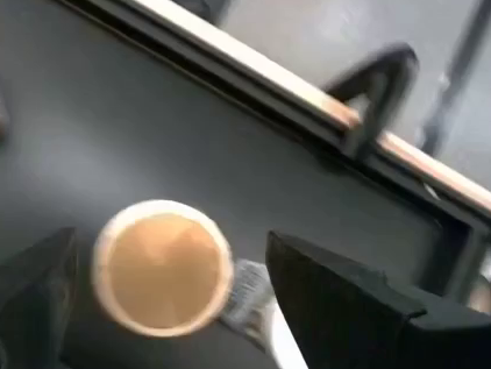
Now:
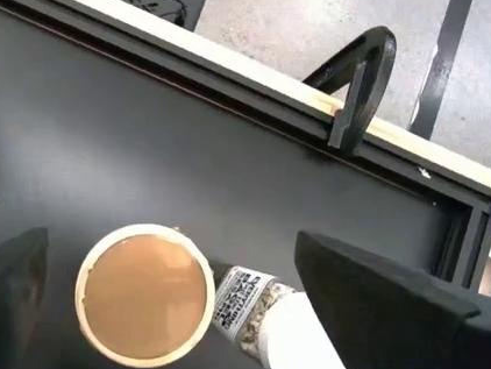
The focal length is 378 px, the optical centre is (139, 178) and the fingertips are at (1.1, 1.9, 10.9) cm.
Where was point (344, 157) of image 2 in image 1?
[356, 167]
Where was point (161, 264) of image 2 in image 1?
[181, 242]
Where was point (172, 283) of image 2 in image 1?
[190, 261]
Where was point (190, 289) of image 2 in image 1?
[206, 268]
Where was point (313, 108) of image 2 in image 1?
[328, 115]
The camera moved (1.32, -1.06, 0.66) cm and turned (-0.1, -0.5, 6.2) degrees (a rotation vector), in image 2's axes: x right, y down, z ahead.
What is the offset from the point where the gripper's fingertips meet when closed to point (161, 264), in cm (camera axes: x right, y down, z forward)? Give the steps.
Match in image 1: (181, 242)
Lens distortion: small
With the camera's turn undone = (181, 242) rotated by (0.1, 0.5, -6.2) degrees = (191, 236)
Shift in x = 191 - 161 = 30 px
Pixels from centre = 191 - 139 = 52 px
Depth = (focal length × move right - pixels from centre × move ahead) / shift = (378 × 1.32 - 52 × 0.66) / 30 = (498.96 - 34.32) / 30 = 464.64 / 30 = 15.5 cm
Right of the camera = (x - centre x) × depth / focal length = (161 - 139) × 15.5 / 378 = 0.9 cm
Down from the camera = (y - centre y) × depth / focal length = (264 - 178) × 15.5 / 378 = 3.5 cm
From the fingertips = (right, down, depth) - fingertips = (0.9, 3.5, 15.5) - (1.1, 1.9, 10.9) = (-0.2, 1.6, 4.6) cm
Between the fingers? no
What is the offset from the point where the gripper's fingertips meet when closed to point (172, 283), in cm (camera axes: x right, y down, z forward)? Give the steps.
Match in image 1: (190, 261)
Lens distortion: small
With the camera's turn undone = (190, 261) rotated by (0.1, 0.5, -6.2) degrees = (202, 254)
Shift in x = 202 - 172 = 30 px
Pixels from centre = 202 - 139 = 63 px
Depth = (focal length × move right - pixels from centre × move ahead) / shift = (378 × 1.32 - 63 × 0.66) / 30 = (498.96 - 41.58) / 30 = 457.38 / 30 = 15.2 cm
Right of the camera = (x - centre x) × depth / focal length = (172 - 139) × 15.2 / 378 = 1.3 cm
Down from the camera = (y - centre y) × depth / focal length = (283 - 178) × 15.2 / 378 = 4.2 cm
From the fingertips = (right, down, depth) - fingertips = (1.3, 4.2, 15.2) - (1.1, 1.9, 10.9) = (0.2, 2.3, 4.3) cm
Between the fingers? no
